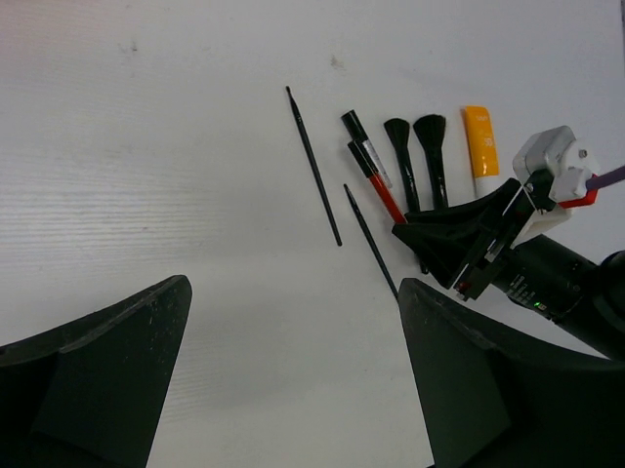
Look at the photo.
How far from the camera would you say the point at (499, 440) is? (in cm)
7.3 cm.

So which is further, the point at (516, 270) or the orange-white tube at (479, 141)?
The orange-white tube at (479, 141).

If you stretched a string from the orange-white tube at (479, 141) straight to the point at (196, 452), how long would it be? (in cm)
44.5 cm.

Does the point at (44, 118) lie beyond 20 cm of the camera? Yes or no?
Yes.

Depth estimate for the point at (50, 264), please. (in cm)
26.9 cm.

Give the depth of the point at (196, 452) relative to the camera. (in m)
0.308 m.

